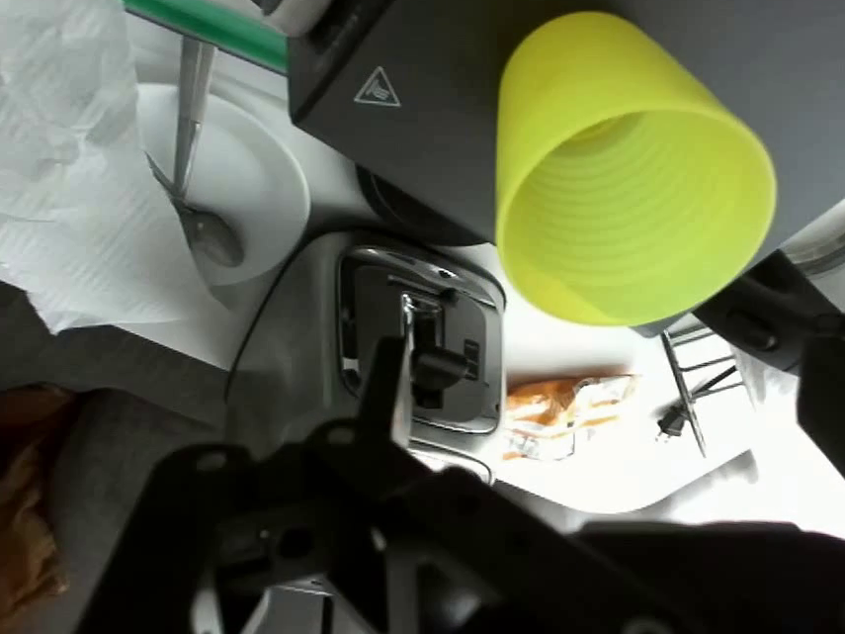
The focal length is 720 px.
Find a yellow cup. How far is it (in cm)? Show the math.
Location: (634, 170)
Endpoints: (634, 325), (638, 29)
Size in the image = √((638 - 634)² + (325 - 29)²) = 296 px
Physical size ≈ 9.3 cm
Depth = focal length × physical size / size in the image = 720 × 9.3 / 296 = 22.6 cm
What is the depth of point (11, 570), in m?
1.10
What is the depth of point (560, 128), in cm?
18.3
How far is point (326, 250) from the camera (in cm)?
53.4
